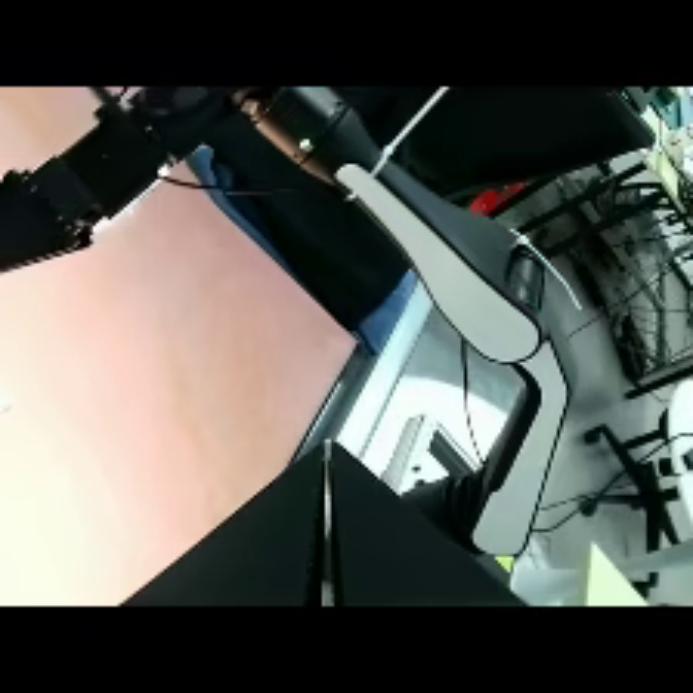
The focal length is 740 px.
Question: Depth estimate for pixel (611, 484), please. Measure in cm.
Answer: 289 centimeters

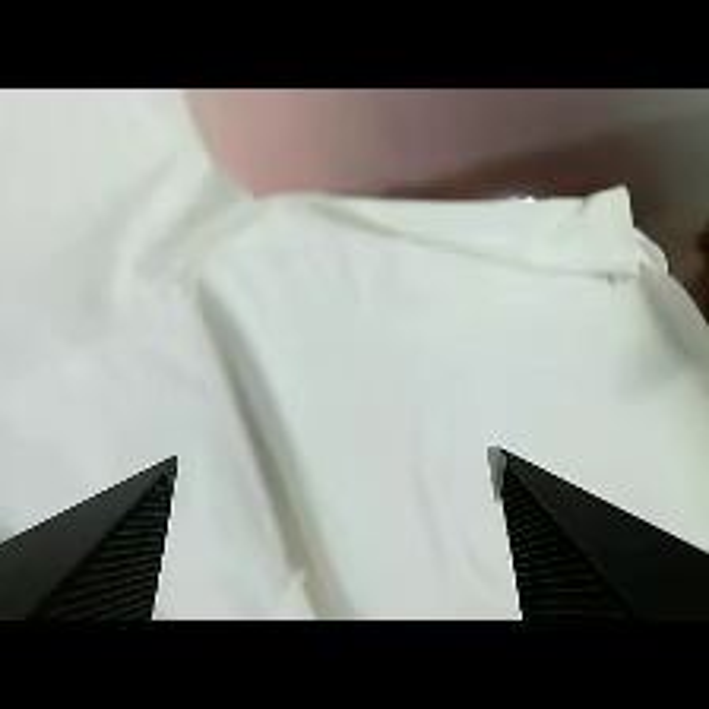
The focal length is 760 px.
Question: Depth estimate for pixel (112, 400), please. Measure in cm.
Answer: 34 centimeters

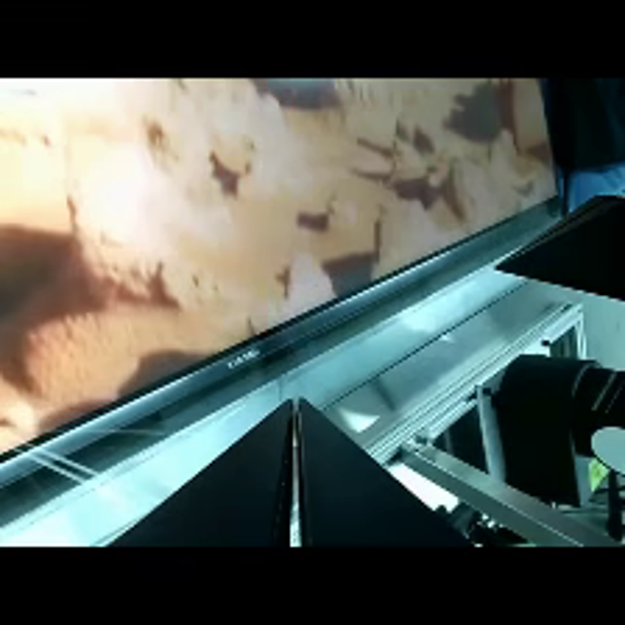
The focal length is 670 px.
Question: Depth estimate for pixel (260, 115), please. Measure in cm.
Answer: 45 centimeters

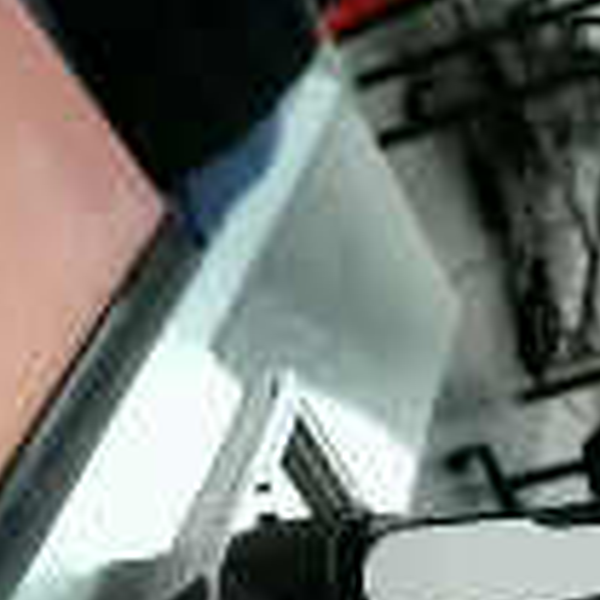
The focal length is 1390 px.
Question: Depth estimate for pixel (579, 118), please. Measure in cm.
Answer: 411 centimeters

